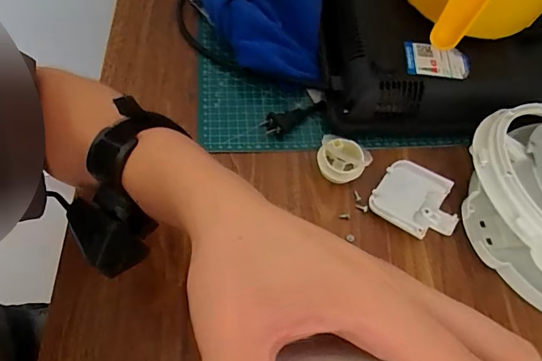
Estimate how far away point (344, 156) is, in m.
0.413
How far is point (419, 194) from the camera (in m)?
0.405
